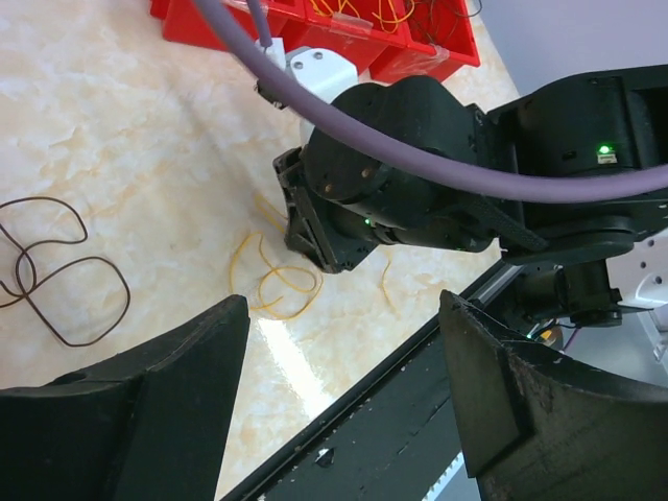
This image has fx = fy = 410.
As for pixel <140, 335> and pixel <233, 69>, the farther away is pixel <233, 69>.
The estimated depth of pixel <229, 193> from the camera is 15 inches.
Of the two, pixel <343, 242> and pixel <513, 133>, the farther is pixel <343, 242>.
